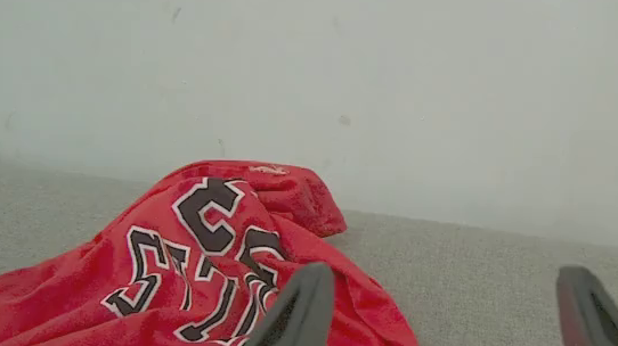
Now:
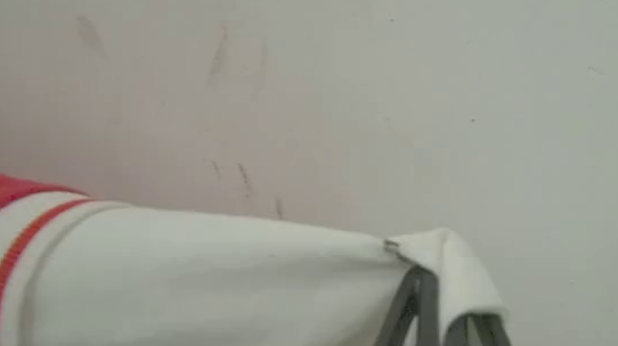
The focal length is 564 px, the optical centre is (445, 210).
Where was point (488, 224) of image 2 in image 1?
out of view
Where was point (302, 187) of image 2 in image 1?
out of view
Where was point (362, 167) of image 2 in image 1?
out of view
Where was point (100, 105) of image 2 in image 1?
out of view
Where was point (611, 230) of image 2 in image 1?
out of view
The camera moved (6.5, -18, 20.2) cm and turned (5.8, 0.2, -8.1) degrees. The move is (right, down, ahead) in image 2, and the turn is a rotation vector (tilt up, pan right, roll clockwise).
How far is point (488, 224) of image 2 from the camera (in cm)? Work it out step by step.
Same point in image 1: out of view, so can't triangulate
Estimated depth ≈ 27.7 cm
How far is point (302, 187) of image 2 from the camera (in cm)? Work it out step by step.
Same point in image 1: out of view, so can't triangulate
Estimated depth ≈ 28.3 cm
